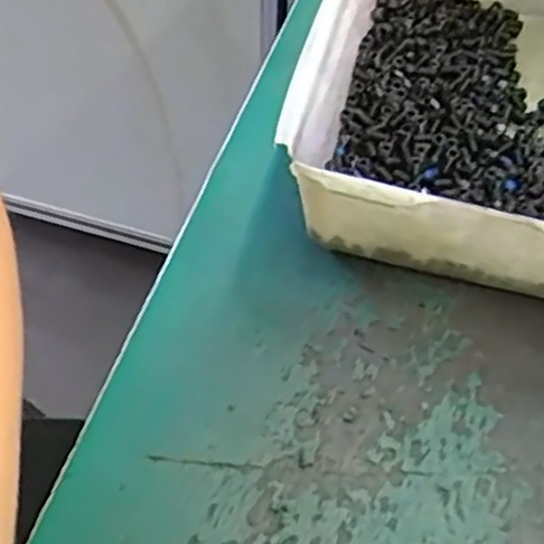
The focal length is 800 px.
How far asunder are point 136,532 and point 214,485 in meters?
0.028

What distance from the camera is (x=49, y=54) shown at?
2.801 feet

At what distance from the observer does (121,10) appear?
2.579ft

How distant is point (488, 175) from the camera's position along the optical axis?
0.328 m

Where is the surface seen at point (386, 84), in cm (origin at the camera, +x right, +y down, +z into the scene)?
(5.2, -8.5, 35.7)

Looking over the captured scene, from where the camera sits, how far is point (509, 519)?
0.834 ft

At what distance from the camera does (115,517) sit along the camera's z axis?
0.850 feet

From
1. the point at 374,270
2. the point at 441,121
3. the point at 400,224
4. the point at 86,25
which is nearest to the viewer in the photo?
the point at 400,224

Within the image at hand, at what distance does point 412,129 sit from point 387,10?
80 mm

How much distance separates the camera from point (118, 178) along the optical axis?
3.067 feet

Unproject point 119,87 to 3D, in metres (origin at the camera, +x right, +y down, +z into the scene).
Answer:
(-0.164, -0.198, 0.853)

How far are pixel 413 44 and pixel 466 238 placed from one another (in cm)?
13.2

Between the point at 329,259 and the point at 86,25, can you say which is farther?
the point at 86,25

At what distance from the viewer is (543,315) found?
30.0 centimetres

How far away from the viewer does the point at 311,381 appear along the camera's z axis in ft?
0.938

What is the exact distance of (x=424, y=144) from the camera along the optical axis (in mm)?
341

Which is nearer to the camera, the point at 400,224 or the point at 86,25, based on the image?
the point at 400,224

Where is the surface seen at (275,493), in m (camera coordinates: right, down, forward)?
(0.001, 0.072, 0.262)

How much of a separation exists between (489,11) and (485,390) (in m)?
0.209

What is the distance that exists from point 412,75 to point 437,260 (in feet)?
0.341

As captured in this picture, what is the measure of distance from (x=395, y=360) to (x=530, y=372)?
0.158 feet

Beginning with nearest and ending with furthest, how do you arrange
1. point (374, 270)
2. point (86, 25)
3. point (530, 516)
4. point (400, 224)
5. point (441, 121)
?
point (530, 516) → point (400, 224) → point (374, 270) → point (441, 121) → point (86, 25)

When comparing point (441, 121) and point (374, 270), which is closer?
point (374, 270)
